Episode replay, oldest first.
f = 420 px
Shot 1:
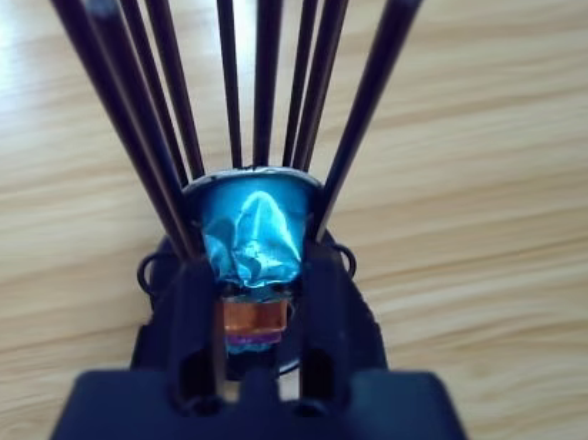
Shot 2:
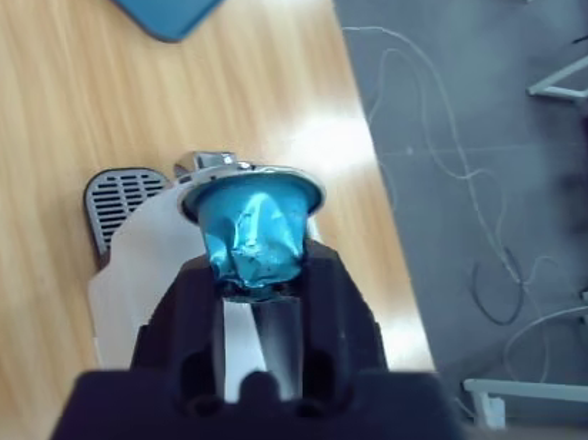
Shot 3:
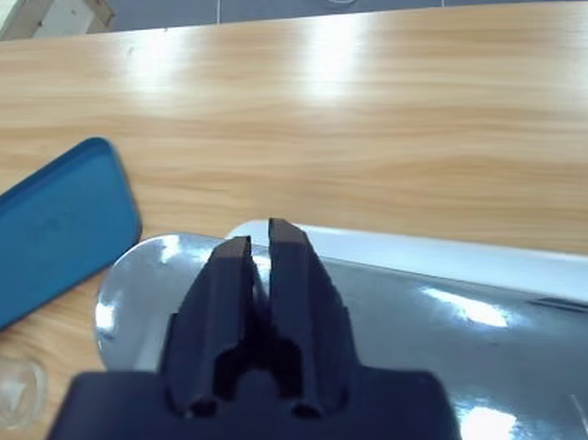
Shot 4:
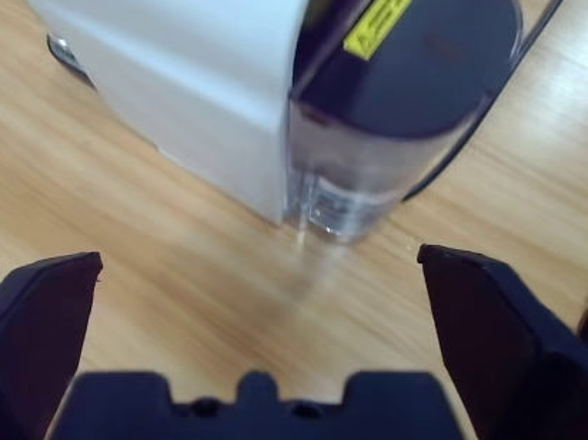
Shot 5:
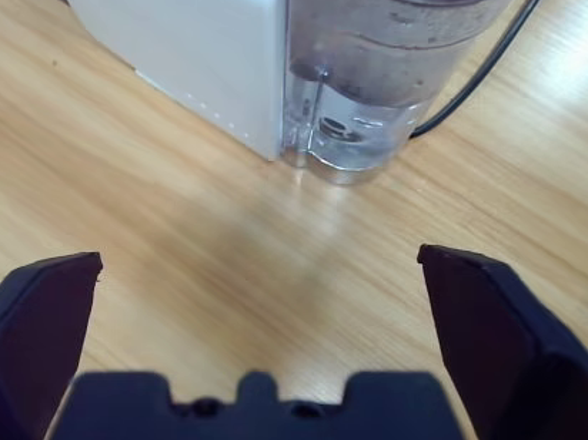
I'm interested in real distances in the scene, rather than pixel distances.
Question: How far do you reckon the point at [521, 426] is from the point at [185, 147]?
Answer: About 0.272 metres

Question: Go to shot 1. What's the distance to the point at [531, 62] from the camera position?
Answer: About 0.316 metres

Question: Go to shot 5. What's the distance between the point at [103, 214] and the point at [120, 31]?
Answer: About 0.118 metres

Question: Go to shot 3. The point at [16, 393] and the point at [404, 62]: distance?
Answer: About 0.466 metres

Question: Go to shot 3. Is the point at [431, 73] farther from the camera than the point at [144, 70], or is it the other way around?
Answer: The point at [144, 70]

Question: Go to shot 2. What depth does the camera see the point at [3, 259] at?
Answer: About 0.318 metres

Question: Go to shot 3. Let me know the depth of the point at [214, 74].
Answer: About 0.470 metres

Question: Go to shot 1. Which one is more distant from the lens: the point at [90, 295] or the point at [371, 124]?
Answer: The point at [371, 124]

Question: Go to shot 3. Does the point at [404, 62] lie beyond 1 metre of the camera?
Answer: No

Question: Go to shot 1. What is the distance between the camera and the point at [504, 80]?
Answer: About 0.309 metres

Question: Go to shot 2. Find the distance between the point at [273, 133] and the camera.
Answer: About 0.521 metres

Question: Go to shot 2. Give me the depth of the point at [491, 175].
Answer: About 2.316 metres

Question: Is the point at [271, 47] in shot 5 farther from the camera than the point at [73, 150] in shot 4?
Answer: No

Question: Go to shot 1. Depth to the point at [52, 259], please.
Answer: About 0.236 metres

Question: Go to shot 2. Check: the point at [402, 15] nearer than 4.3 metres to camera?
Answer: Yes

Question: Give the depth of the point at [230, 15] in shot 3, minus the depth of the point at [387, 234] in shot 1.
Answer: 1.406 metres

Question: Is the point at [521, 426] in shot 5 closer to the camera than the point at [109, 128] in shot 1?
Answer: Yes

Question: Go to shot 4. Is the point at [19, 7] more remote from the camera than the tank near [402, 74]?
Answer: Yes

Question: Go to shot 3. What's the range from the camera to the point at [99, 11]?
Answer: About 1.756 metres

